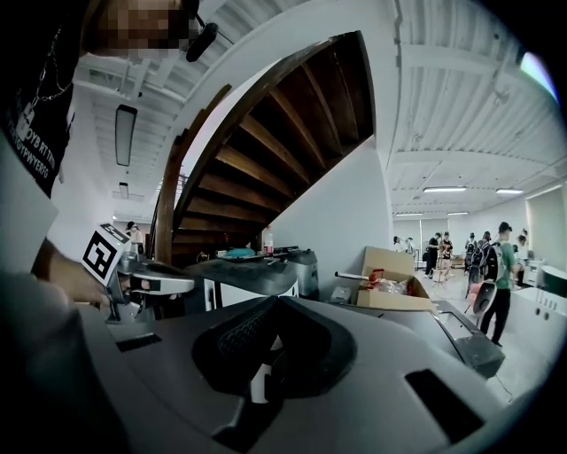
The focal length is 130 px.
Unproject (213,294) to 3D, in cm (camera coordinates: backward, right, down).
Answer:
(-55.2, -32.1, 30.8)

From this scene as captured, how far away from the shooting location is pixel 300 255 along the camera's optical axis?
1.244m

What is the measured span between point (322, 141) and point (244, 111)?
927mm

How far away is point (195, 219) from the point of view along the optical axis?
1292 mm

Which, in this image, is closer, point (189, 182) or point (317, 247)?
point (189, 182)

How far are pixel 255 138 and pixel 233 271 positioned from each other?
0.891 meters

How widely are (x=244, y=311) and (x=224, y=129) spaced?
39.50 inches

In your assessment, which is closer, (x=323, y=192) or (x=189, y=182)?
(x=189, y=182)

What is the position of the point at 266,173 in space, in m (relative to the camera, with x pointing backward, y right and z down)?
(-1.262, -0.158, -0.557)

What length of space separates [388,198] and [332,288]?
1368 mm

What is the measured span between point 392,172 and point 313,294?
2.911 meters

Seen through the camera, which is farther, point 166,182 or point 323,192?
point 323,192

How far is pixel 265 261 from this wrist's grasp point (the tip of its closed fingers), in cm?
66.0

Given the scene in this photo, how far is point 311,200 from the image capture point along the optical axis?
5.694 feet

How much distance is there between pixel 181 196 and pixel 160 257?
2.002ft

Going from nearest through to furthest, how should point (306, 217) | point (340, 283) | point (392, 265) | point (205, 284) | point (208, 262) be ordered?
point (205, 284) < point (208, 262) < point (392, 265) < point (340, 283) < point (306, 217)

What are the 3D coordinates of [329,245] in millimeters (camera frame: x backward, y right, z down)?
(-1618, 592, 200)

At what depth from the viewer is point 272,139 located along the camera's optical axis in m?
0.975

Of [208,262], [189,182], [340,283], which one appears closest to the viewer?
[208,262]

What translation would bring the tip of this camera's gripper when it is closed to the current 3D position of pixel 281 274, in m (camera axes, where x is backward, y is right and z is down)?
(-0.528, 0.003, 0.169)

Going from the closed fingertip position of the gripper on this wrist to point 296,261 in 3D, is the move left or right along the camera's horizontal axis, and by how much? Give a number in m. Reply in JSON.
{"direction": "right", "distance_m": 0.137}

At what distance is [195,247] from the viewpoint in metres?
1.569

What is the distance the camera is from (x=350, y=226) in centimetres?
150.7

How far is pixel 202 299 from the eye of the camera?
1.876ft

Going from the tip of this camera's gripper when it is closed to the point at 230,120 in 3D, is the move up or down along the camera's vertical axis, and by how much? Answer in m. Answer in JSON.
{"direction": "up", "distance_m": 0.750}

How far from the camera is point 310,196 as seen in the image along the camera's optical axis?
1.743 metres

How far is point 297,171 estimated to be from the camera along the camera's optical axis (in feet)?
4.470
